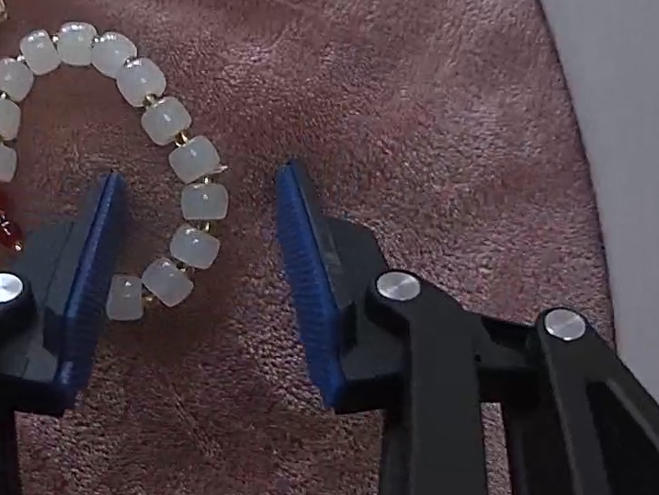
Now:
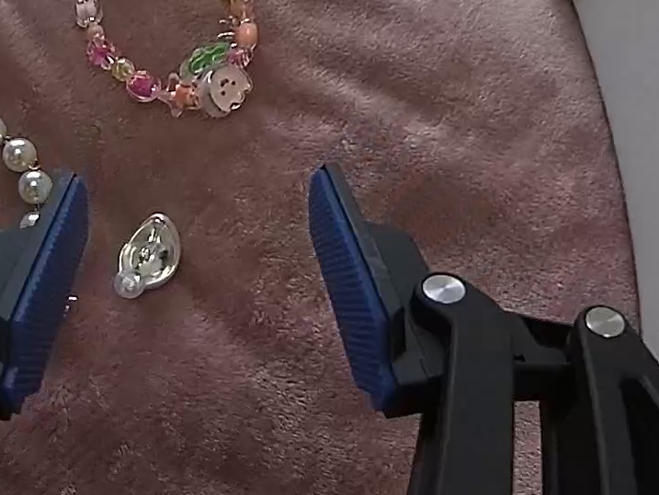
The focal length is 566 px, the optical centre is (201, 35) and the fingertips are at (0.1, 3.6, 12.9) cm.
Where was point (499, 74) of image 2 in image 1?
out of view
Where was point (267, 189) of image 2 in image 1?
[30, 154]
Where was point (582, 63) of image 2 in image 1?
out of view
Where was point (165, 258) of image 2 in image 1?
out of view
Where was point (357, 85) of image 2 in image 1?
out of view
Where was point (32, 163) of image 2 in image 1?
out of view
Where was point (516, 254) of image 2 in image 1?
[409, 229]
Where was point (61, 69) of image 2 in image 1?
out of view
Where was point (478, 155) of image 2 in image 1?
[340, 86]
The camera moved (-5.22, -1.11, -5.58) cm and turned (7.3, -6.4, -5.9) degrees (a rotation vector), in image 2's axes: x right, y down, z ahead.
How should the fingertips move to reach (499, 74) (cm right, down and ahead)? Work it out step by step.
Same point in image 1: out of view, so can't triangulate
Estimated depth ≈ 19.6 cm
Right of the camera ≈ 11.5 cm
Down from the camera ≈ 1.5 cm
From the fingertips = (right, down, depth) - fingertips = (11.5, 1.5, 19.6) - (0.1, 3.6, 12.9) = (11.4, -2.1, 6.7) cm
Would the fingertips close on that exact spot? no
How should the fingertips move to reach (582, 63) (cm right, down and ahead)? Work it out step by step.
Same point in image 1: out of view, so can't triangulate
Estimated depth ≈ 20.2 cm
Right of the camera ≈ 16.3 cm
Down from the camera ≈ 1.2 cm
From the fingertips = (right, down, depth) - fingertips = (16.3, 1.2, 20.2) - (0.1, 3.6, 12.9) = (16.2, -2.4, 7.3) cm
Would the fingertips close on that exact spot? no
